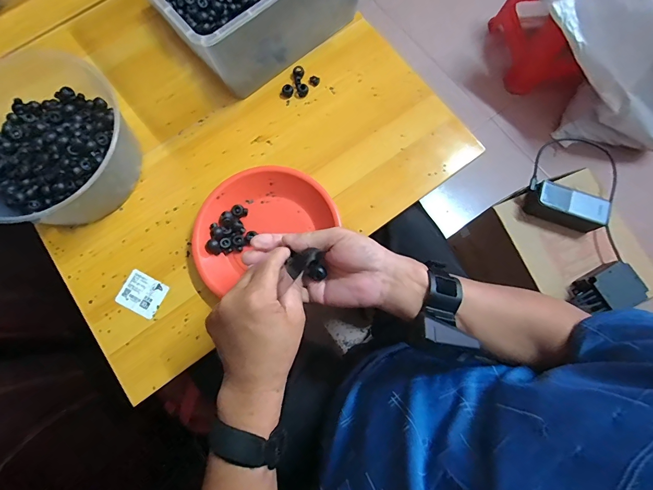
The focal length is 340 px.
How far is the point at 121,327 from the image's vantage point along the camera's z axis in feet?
1.503

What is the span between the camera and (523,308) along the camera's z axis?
354mm

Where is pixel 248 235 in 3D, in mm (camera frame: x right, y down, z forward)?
(-107, -13, 469)

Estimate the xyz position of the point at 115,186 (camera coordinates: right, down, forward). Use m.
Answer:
(-0.294, -0.082, 0.475)

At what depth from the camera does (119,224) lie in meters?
0.491

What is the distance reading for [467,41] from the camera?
1.109 m

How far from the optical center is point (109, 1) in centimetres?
55.6

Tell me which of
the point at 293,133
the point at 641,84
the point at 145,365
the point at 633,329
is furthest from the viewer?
the point at 641,84

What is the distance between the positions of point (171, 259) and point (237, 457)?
284 millimetres

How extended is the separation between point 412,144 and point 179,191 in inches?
13.79

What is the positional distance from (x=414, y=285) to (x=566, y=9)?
878 mm

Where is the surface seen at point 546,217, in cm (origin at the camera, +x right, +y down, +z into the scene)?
(43.0, -5.3, 66.6)

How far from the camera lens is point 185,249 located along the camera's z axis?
482mm

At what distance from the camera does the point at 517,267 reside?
66.3cm

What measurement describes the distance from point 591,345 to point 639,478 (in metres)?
0.162

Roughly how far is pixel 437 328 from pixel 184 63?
533mm

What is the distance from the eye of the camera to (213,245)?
0.459 meters

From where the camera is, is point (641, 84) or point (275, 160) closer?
point (275, 160)

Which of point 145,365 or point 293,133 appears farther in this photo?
point 293,133

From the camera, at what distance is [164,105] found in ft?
1.729

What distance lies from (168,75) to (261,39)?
0.162 m

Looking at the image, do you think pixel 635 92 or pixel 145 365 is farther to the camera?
pixel 635 92

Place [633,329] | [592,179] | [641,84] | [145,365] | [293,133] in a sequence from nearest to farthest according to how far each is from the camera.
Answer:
[633,329], [145,365], [293,133], [592,179], [641,84]
